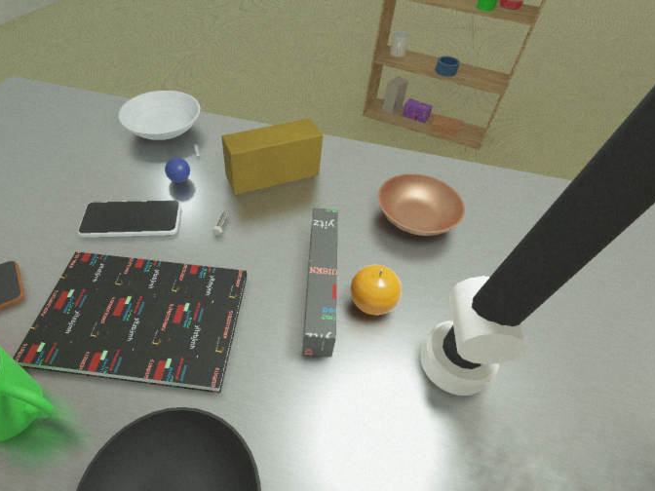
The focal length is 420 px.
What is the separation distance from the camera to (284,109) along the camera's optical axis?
2.205 meters

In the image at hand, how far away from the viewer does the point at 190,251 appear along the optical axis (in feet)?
1.878

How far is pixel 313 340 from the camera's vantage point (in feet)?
1.518

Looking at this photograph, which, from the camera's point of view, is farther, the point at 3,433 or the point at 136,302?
the point at 136,302

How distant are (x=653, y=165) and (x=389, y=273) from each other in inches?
11.25

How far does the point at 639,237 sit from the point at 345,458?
1.836 ft

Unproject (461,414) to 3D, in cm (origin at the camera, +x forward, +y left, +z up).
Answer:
(46.6, -14.2, -18.1)

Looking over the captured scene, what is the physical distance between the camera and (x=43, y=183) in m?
0.633

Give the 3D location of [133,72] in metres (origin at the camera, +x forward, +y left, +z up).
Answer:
(2.340, 1.130, 1.007)

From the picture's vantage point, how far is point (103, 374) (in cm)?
44.1

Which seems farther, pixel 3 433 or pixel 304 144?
pixel 304 144

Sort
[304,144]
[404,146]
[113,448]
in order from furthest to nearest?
[404,146] → [304,144] → [113,448]

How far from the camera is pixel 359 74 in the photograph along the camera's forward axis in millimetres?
2517

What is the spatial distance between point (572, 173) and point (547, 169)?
0.359 feet

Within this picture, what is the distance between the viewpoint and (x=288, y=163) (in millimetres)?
656

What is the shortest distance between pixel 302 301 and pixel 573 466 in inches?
12.85

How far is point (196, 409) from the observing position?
1.297 feet

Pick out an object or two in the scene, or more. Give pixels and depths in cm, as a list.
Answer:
- bowl (160,114): 77.6 cm
- ball (177,169): 63.5 cm
- box (322,284): 50.2 cm
